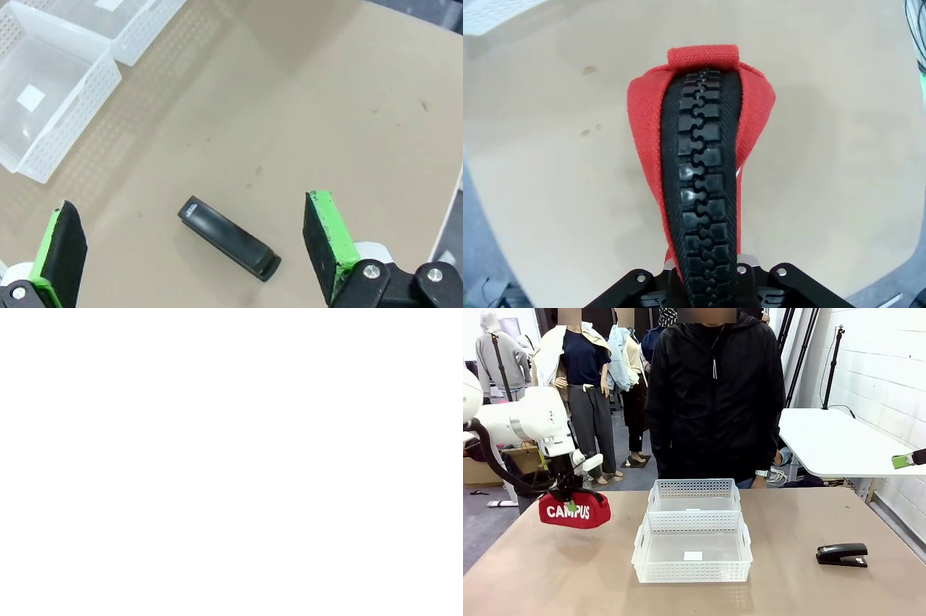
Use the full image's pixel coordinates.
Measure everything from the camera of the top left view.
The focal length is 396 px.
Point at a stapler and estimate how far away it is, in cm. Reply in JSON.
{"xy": [226, 237], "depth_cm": 39.0}
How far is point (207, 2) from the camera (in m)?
0.613
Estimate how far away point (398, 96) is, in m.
0.476
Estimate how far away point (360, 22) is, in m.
0.544
